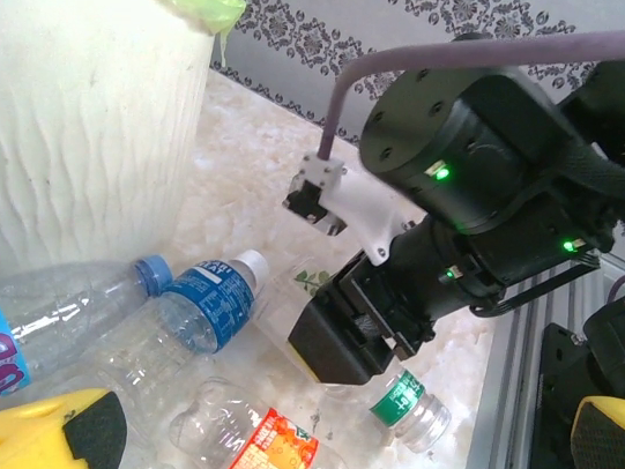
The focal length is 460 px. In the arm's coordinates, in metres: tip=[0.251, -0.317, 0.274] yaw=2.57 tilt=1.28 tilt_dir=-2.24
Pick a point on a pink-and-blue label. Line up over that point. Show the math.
Pink-and-blue label: pixel (4, 366)
Spot straight below the gripper: below the picture
Error right in the picture ≈ -0.148 m
Error up in the picture ≈ 0.099 m
Picture right, in the arm's axes = (cos(yaw), sin(yaw)) = (cos(2.57), sin(2.57)) = (-0.841, 0.541)
Picture up, in the arm's axes = (-sin(yaw), cos(yaw)) = (-0.541, -0.841)
Move = error right × picture right + error up × picture up = -0.148 × (-0.841, 0.541) + 0.099 × (-0.541, -0.841) = (0.071, -0.163) m
New position = tip + move = (0.251, -0.317) + (0.071, -0.163) = (0.322, -0.480) m
Distance to move = √(0.071² + (-0.163)²) = 0.178 m
Lined up to begin with (within 0.02 m)? 0.178 ≥ 0.02, so no
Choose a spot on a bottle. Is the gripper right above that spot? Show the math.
Bottle: pixel (43, 315)
Spot straight below the gripper: below the picture
Error right in the picture ≈ -0.144 m
Error up in the picture ≈ 0.138 m
Picture right, in the arm's axes = (cos(yaw), sin(yaw)) = (cos(2.57), sin(2.57)) = (-0.841, 0.541)
Picture up, in the arm's axes = (-sin(yaw), cos(yaw)) = (-0.541, -0.841)
Move = error right × picture right + error up × picture up = -0.144 × (-0.841, 0.541) + 0.138 × (-0.541, -0.841) = (0.046, -0.194) m
New position = tip + move = (0.251, -0.317) + (0.046, -0.194) = (0.297, -0.511) m
Distance to move = √(0.046² + (-0.194)²) = 0.199 m
Lined up (within 0.02 m)? 0.199 ≥ 0.02, so no
